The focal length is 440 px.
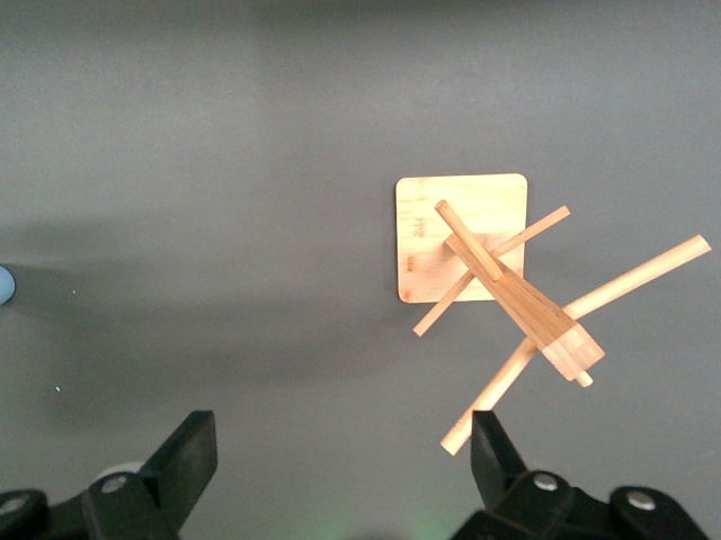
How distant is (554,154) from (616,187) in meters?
0.091

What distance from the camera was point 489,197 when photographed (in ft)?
1.770

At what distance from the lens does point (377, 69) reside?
1.689 feet

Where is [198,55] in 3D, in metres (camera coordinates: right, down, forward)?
(-0.196, -0.257, 0.514)

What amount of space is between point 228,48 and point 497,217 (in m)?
0.383

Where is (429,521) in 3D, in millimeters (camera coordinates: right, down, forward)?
(102, 387, 669)

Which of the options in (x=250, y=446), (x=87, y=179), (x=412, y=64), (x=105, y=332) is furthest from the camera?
(x=250, y=446)

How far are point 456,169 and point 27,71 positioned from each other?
53.3 cm

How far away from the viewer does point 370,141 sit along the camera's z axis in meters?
0.535

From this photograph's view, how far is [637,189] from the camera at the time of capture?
54.5cm

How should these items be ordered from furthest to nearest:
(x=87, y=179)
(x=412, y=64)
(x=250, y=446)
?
(x=250, y=446) → (x=87, y=179) → (x=412, y=64)

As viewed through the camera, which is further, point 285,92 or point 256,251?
point 256,251

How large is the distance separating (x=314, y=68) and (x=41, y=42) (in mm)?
326

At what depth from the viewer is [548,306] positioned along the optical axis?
0.260m

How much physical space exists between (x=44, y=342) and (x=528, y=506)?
0.703m

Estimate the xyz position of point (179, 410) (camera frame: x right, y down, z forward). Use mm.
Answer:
(-267, 201, 627)

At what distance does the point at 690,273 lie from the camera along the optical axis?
1.871 feet

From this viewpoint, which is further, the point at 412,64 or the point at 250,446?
the point at 250,446

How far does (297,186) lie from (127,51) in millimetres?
254

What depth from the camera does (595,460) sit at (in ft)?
2.099

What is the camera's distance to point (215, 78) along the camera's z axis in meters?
0.519

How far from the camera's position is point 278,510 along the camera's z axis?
2.189 ft

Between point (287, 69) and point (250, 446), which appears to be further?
point (250, 446)
